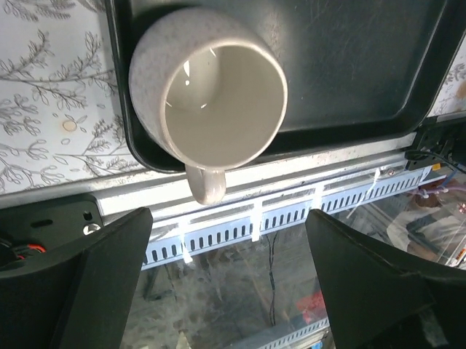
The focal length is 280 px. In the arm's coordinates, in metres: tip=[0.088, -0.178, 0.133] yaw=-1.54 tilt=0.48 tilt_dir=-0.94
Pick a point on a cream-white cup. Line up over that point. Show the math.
Cream-white cup: at (209, 89)
Going straight down, the gripper lands at: (171, 123)
Error right in the image ≈ 0.032 m
Error up in the image ≈ 0.030 m
Image right, in the arm's axes = (cos(yaw), sin(yaw)) = (cos(-1.54), sin(-1.54)) = (0.031, -1.000)
Image up, in the arm's axes = (-sin(yaw), cos(yaw)) = (1.000, 0.031)
Move = error right × image right + error up × image up = 0.032 × (0.031, -1.000) + 0.030 × (1.000, 0.031) = (0.031, -0.031) m
Target = tip + move = (0.088, -0.178) + (0.031, -0.031) = (0.119, -0.209) m
Length of the move = √(0.031² + (-0.031)²) = 0.044 m
Lined up before the move (within 0.02 m)? 0.044 ≥ 0.02, so no
